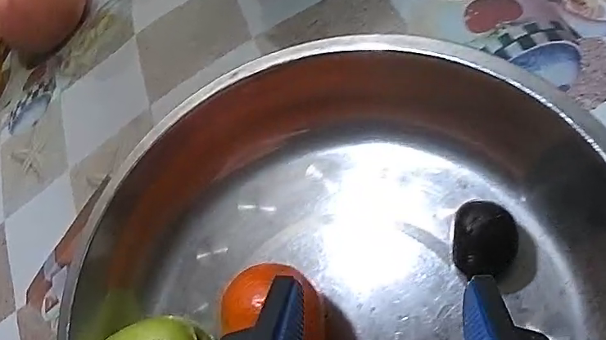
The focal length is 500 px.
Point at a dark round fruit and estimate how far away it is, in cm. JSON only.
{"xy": [484, 247], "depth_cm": 15.9}
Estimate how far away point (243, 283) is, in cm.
16.0
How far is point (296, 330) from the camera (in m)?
0.108
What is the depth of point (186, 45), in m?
0.261
